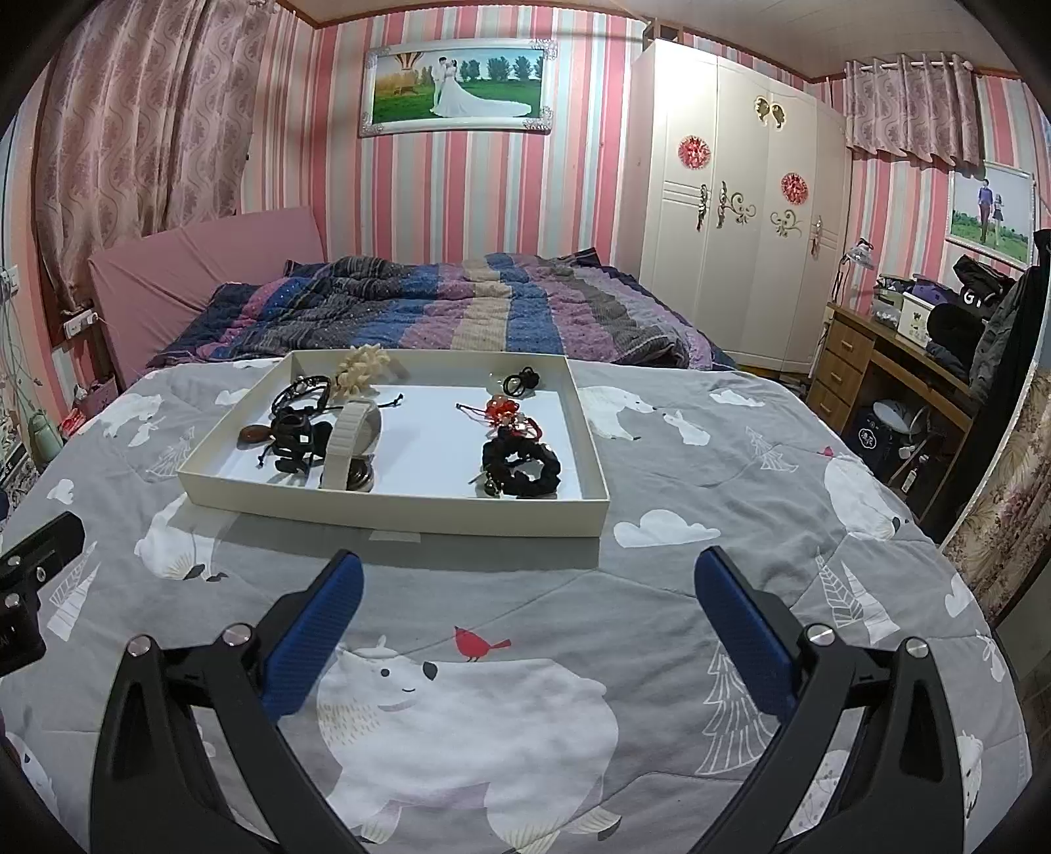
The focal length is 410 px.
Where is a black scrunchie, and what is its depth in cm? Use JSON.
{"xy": [498, 452], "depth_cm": 30.4}
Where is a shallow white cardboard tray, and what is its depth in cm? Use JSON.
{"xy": [428, 452], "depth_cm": 33.2}
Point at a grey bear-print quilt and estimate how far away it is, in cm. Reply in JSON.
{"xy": [509, 695], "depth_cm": 16.8}
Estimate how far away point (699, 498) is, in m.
0.302
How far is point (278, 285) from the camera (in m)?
1.434
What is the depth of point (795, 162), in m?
1.733
